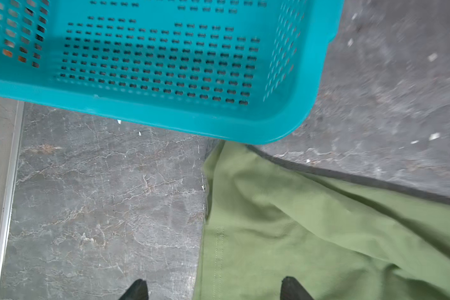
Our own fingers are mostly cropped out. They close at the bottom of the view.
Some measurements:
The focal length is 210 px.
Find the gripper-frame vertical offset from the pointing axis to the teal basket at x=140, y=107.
2.4 in up
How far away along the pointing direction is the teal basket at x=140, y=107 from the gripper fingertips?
approx. 3.5 in
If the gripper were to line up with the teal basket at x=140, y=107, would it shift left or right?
left
